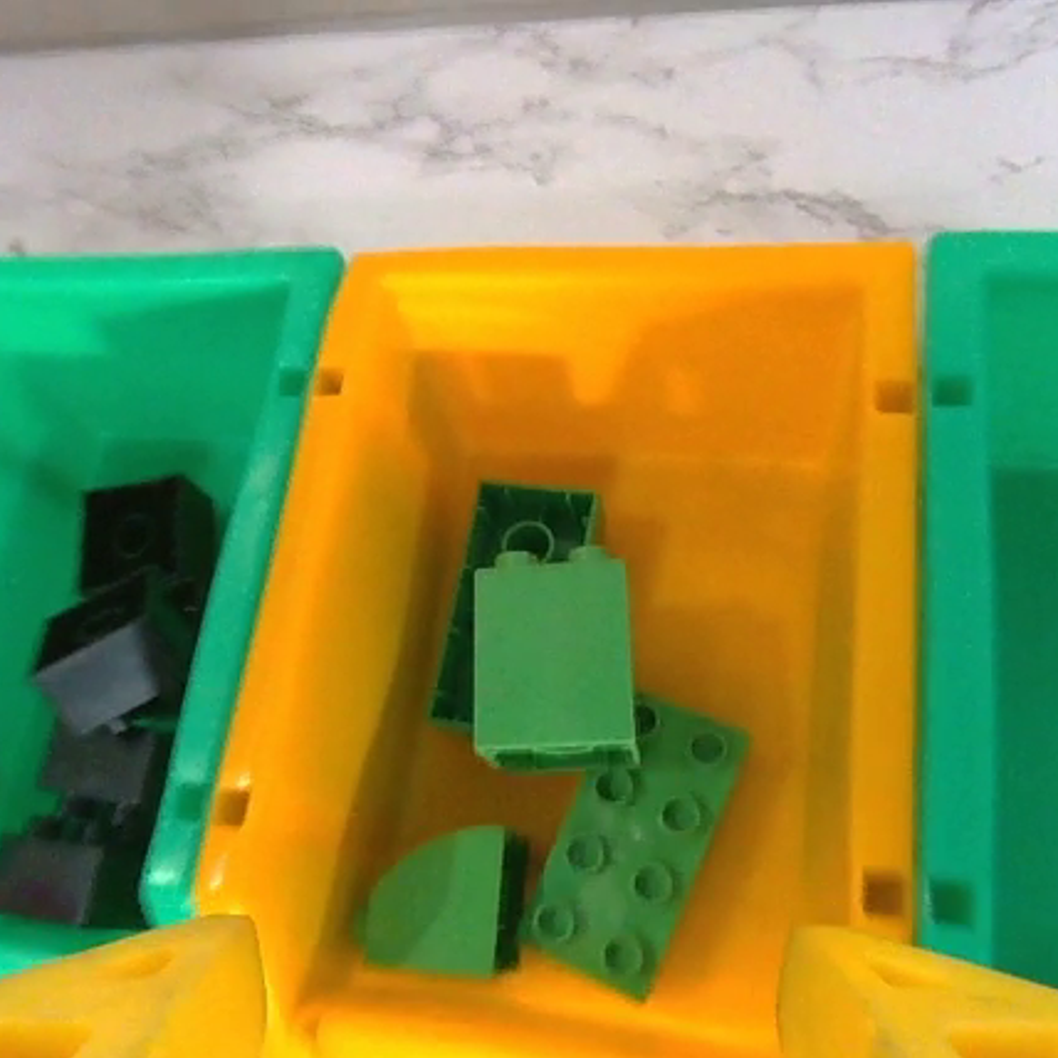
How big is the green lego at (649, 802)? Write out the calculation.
Physical size ≈ 6.1 cm
Edge pixels: (580, 969), (688, 712)
Apparent size = sqrt((688 - 580)^2 + (969 - 712)^2) = 279 px
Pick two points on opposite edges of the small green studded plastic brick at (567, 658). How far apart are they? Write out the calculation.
Physical size ≈ 3.1 cm
Edge pixels: (476, 664), (629, 655)
Apparent size = sqrt((629 - 476)^2 + (664 - 655)^2) = 153 px
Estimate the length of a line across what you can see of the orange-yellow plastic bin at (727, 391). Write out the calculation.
Physical size ≈ 12.0 cm
Edge pixels: (238, 703), (913, 713)
Apparent size = sqrt((913 - 238)^2 + (713 - 703)^2) = 675 px
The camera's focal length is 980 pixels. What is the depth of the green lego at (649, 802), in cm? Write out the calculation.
Distance = focal length * physical size / apparent size = 980 * 6.1 / 279 = 21.4 cm
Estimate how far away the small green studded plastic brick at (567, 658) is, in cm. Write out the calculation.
Distance = focal length * physical size / apparent size = 980 * 3.1 / 153 = 19.9 cm
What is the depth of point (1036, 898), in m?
0.213
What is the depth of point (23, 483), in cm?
27.8
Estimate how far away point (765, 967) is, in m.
0.221
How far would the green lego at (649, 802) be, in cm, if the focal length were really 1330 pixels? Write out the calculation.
Distance = focal length * physical size / apparent size = 1330 * 6.1 / 279 = 29.1 cm
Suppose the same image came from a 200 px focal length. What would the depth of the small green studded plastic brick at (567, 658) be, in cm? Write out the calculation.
Distance = focal length * physical size / apparent size = 200 * 3.1 / 153 = 4.1 cm
